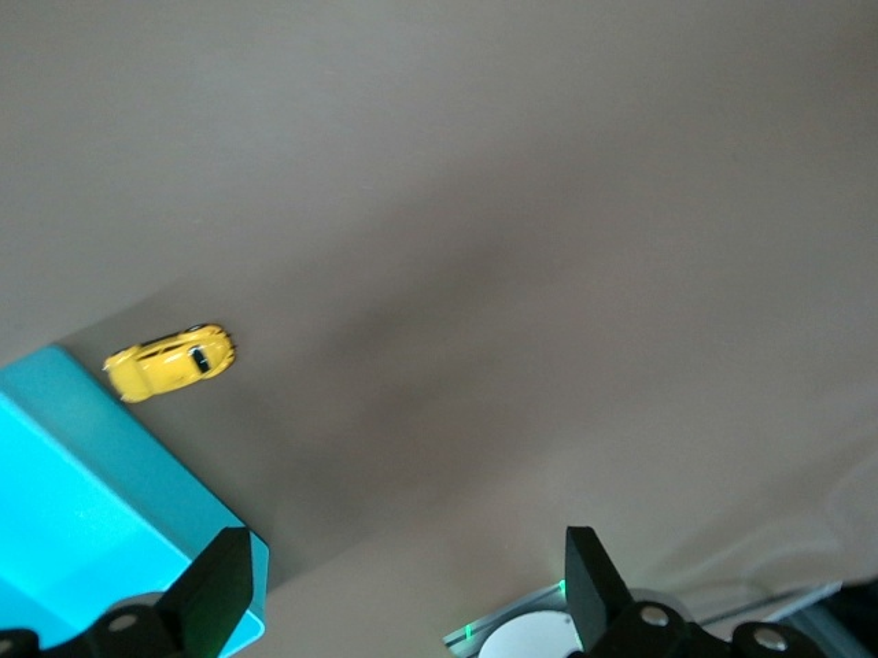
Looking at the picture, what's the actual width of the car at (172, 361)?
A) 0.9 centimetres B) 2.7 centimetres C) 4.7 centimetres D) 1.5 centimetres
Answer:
C
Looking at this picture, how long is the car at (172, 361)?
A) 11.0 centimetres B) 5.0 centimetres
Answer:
A
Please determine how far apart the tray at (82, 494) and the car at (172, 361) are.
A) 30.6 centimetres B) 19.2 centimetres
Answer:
B
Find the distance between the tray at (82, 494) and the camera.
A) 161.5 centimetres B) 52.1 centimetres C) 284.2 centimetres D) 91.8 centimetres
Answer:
B
